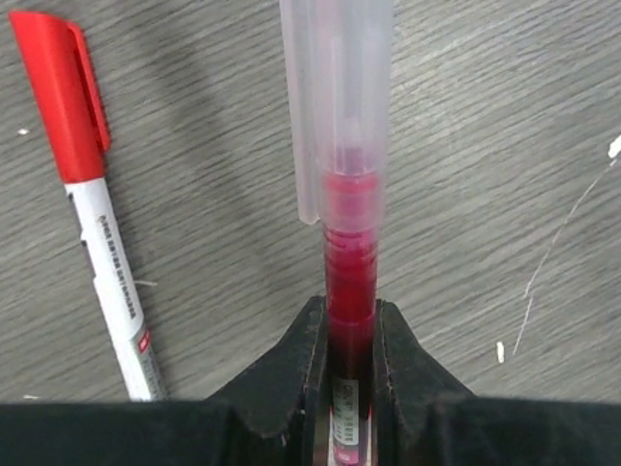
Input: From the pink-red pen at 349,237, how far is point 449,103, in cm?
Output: Close to 8.6 cm.
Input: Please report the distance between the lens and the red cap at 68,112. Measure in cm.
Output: Maybe 14.3 cm.
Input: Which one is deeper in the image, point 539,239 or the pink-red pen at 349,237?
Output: It would be point 539,239.
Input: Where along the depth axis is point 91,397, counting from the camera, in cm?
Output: 17.5 cm, roughly.
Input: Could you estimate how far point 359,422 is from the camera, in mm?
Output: Somewhere near 129 mm.
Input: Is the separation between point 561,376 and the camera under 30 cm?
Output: Yes
